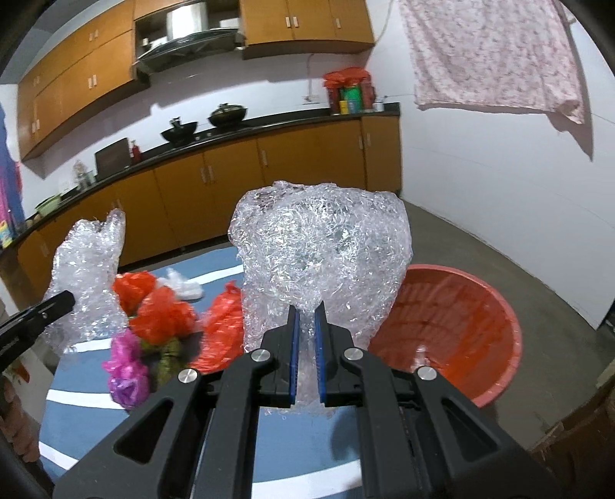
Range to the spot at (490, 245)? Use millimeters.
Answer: 1164
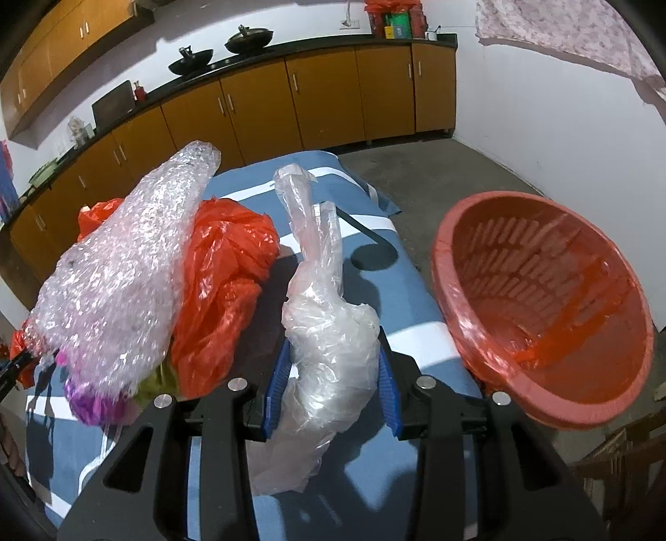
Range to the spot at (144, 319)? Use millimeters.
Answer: 106
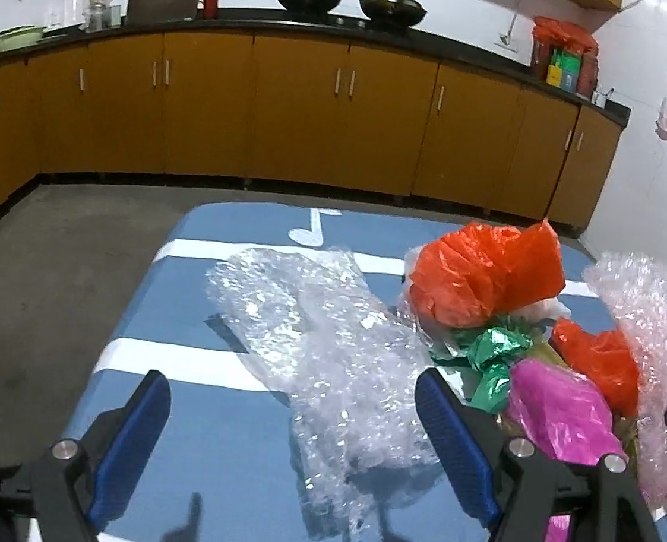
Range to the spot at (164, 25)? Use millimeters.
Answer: 1105
